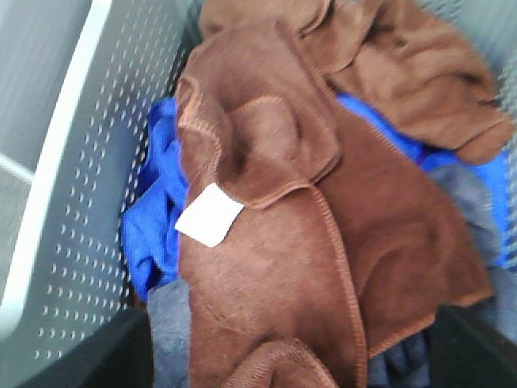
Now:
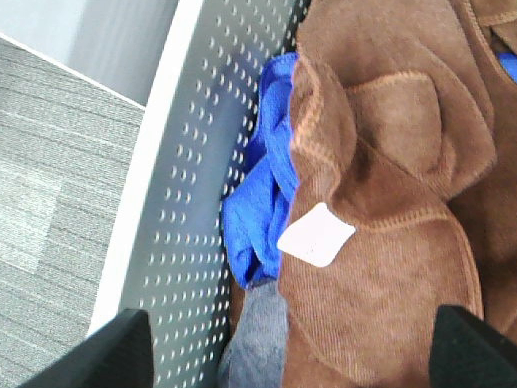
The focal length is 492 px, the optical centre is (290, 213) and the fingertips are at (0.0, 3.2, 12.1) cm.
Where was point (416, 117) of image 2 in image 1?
[278, 125]
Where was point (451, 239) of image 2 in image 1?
[316, 208]
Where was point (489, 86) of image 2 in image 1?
[330, 110]
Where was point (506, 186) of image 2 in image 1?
[353, 178]
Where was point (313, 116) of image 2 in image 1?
[195, 102]
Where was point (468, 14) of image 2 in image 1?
[308, 63]
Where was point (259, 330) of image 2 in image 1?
[163, 323]
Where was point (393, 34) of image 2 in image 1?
[254, 73]
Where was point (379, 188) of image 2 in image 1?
[256, 176]
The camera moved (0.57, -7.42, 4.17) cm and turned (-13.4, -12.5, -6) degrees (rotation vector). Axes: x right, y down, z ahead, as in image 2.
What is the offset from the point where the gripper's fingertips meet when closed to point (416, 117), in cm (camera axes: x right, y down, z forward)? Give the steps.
In image 1: (278, 125)
Lens distortion: small
Corrected for the turn = (278, 125) rotated by (13.4, 12.5, 6) degrees = (407, 0)
Disparity in y = 0 − 117 = -117 px
Pixels from centre = 0 − 213 = -213 px
Depth = (focal length × move down − pixels from centre × move ahead) / disparity = (492 × (-7.42) − (-213) × 4.17) / (-117) = (-3650.64 − (-888.21)) / (-117) = -2762.43 / (-117) = 23.6 cm
Right of the camera = (x − centre x) × depth / focal length = (416 − 290) × 23.6 / 492 = 6.0 cm
Down from the camera = (y − centre y) × depth / focal length = (117 − 213) × 23.6 / 492 = -4.6 cm
Offset = (right, down, depth) − fingertips = (6.0, -4.6, 23.6) − (0.0, 3.2, 12.1) = (6.0, -7.8, 11.5) cm
Between the fingers? no
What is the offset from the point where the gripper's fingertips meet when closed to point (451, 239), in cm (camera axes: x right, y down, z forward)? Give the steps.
In image 1: (316, 208)
Lens distortion: small
Corrected for the turn = (316, 208) rotated by (13.4, 12.5, 6) degrees = (436, 97)
Disparity in y = 97 − 239 = -142 px
Pixels from centre = 97 − 213 = -116 px
Depth = (focal length × move down − pixels from centre × move ahead) / disparity = (492 × (-7.42) − (-116) × 4.17) / (-142) = (-3650.64 − (-483.72)) / (-142) = -3166.92 / (-142) = 22.3 cm
Right of the camera = (x − centre x) × depth / focal length = (451 − 290) × 22.3 / 492 = 7.3 cm
Down from the camera = (y − centre y) × depth / focal length = (239 − 213) × 22.3 / 492 = 1.2 cm
Offset = (right, down, depth) − fingertips = (7.3, 1.2, 22.3) − (0.0, 3.2, 12.1) = (7.3, -2.0, 10.2) cm
Between the fingers? no
